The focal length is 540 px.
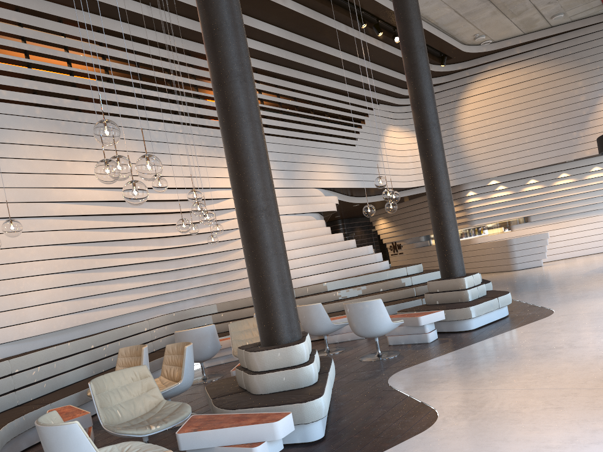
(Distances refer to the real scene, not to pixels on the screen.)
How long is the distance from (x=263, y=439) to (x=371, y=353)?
3764 millimetres

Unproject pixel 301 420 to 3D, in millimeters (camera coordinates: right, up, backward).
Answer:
(0, -1444, -3923)

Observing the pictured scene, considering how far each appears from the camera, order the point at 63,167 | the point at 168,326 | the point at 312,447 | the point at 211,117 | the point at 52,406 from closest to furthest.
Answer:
the point at 312,447 < the point at 52,406 < the point at 63,167 < the point at 168,326 < the point at 211,117

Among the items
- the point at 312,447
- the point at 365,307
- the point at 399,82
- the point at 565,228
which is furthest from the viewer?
the point at 565,228

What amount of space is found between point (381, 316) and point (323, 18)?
6649 millimetres

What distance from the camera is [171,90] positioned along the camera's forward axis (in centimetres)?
915

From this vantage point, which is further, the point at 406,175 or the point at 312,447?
the point at 406,175

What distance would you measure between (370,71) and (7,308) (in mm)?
10136

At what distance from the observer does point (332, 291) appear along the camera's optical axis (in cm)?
979

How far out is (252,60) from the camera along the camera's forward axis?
10.8m

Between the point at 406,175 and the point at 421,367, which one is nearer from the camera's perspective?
the point at 421,367

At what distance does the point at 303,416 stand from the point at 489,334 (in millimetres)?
3887

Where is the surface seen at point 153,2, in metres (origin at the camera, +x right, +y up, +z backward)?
(-2.21, 3.33, -8.49)

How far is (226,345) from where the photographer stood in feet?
27.8

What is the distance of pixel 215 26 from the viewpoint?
4759 mm

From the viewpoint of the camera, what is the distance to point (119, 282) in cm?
790

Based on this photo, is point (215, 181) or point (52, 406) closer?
point (52, 406)

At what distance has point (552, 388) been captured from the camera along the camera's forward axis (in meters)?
4.27

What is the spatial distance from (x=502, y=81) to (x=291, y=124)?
23.2 ft

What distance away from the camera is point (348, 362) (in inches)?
268

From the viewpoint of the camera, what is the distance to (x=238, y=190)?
185 inches

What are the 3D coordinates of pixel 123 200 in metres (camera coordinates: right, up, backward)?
(-2.56, 0.36, -7.86)

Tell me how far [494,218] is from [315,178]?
7008 mm
